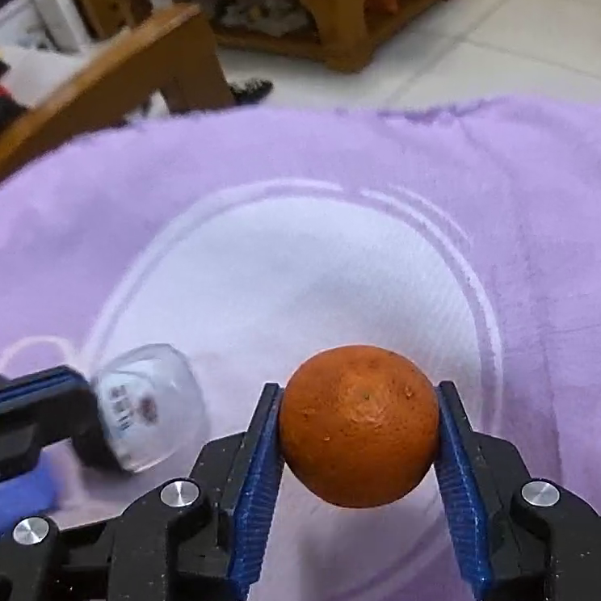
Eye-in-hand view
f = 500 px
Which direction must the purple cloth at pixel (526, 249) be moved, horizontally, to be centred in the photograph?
Left
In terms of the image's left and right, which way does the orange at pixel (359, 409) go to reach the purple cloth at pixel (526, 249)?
Right
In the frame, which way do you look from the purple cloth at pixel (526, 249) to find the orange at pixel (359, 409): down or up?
Down
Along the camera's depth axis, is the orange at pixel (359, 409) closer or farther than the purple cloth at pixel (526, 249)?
Closer
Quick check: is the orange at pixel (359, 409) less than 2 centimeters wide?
No
